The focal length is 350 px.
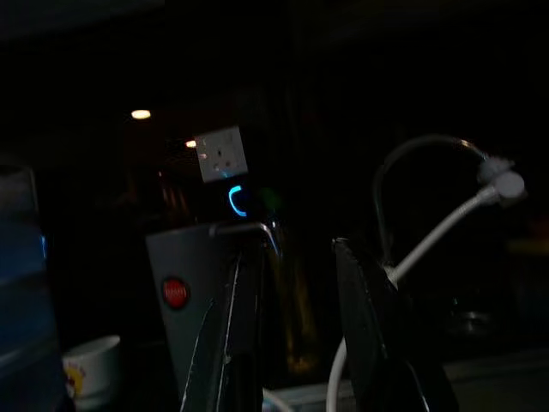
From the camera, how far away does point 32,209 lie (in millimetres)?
557

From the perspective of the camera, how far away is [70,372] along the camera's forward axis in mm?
508

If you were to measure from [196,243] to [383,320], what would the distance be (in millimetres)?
418

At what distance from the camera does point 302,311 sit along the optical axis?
20.28 inches

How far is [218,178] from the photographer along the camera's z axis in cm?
60.9

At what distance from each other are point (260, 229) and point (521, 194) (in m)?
0.306

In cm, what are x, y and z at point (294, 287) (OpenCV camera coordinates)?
(2.7, 13.3, 51.1)

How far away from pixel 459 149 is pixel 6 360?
0.672 meters

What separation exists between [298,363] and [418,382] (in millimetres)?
510

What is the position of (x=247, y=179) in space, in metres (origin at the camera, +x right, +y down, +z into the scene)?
(-0.050, -0.031, 0.603)

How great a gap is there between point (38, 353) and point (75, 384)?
7.2cm

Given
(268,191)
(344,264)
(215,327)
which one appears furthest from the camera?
(268,191)

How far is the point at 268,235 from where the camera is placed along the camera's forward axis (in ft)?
1.345

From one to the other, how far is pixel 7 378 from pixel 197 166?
400mm

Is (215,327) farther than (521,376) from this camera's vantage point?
No

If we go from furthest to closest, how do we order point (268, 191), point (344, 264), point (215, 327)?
point (268, 191), point (344, 264), point (215, 327)

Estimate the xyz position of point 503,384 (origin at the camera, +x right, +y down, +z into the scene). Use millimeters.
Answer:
(286, 237, 436)

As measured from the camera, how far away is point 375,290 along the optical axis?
0.079m

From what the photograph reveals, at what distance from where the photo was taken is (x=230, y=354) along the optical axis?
0.065 meters

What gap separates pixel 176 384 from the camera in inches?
21.31

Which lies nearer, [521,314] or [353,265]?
[353,265]

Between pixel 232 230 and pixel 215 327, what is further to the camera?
pixel 232 230

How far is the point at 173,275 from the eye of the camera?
467 millimetres
